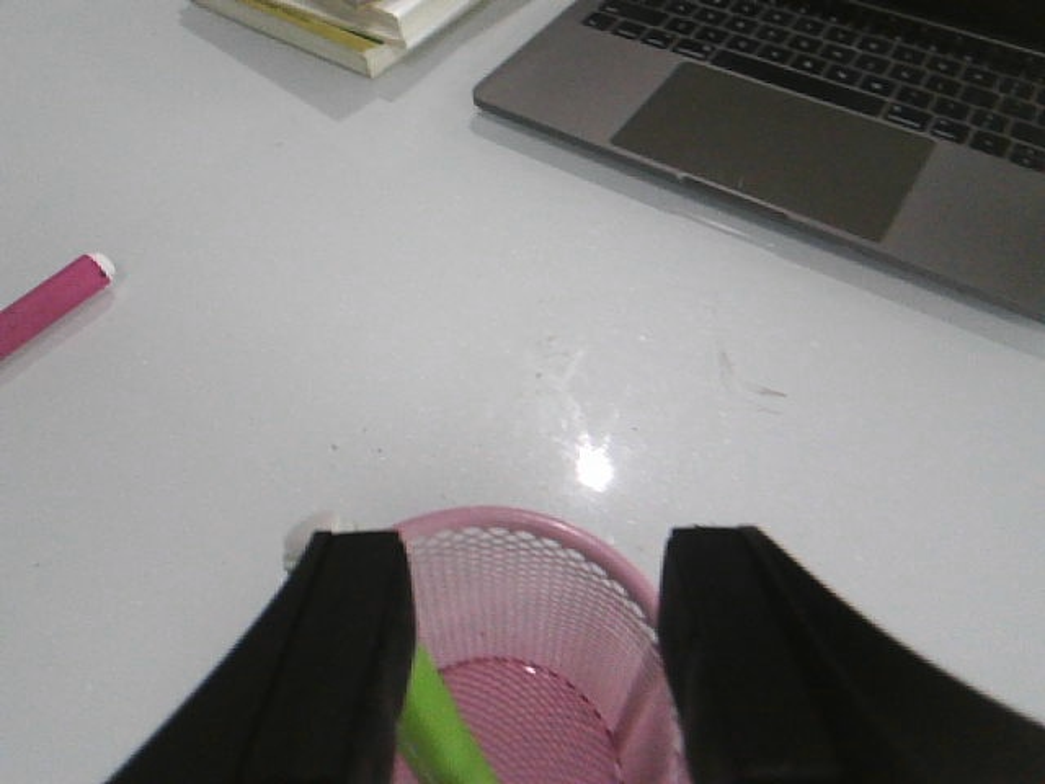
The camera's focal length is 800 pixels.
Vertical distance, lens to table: 10.4 inches
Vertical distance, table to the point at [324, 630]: 6.9 inches
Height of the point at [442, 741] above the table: 3.3 inches
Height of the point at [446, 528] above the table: 3.7 inches
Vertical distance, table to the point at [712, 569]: 6.6 inches
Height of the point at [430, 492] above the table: 0.0 inches
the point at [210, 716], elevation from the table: 7.2 inches
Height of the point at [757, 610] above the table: 6.8 inches
